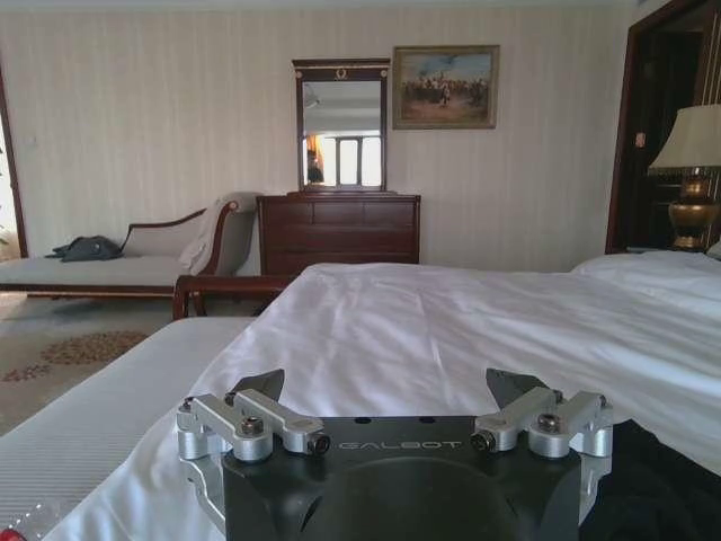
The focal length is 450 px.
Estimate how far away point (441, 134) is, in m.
3.436
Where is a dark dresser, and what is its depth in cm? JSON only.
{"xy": [309, 228], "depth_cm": 312.4}
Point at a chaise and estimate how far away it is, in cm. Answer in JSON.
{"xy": [206, 242], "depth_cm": 294.9}
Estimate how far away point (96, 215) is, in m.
3.616
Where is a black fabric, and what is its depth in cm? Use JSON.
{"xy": [86, 248], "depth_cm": 335.5}
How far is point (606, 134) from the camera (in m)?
3.402
